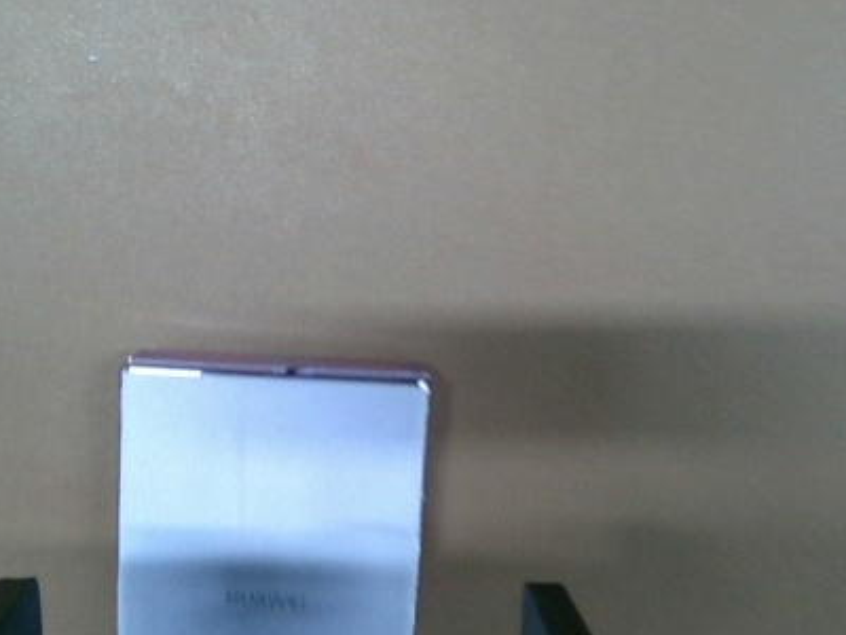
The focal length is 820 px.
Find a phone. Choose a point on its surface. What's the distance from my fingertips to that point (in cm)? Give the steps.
Where the fingertips would meet: pixel (289, 604), depth ≈ 16.4 cm
Phone: pixel (269, 492), depth ≈ 19.8 cm
Forward = object depth - fingertip depth = 19.8 - 16.4 = 3.4 cm
Right of the fingertips ≈ -0.7 cm
Down from the fingertips ≈ -1.5 cm
Distance = √(forward² + right² + down²) = √(3.4² + (-0.7)² + (-1.5)²) = 3.8 cm
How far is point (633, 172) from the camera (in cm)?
19.8
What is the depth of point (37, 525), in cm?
21.7
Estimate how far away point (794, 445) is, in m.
0.20
